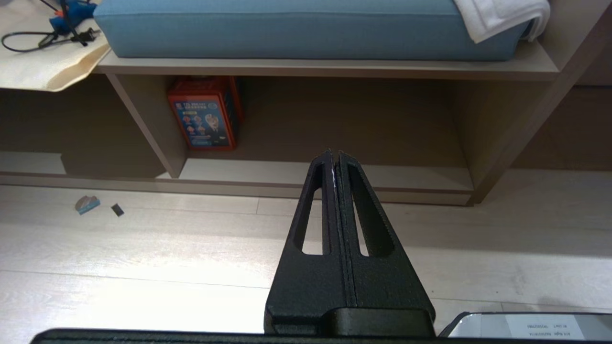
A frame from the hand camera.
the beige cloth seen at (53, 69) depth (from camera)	54cm
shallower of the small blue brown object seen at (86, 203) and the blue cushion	The blue cushion
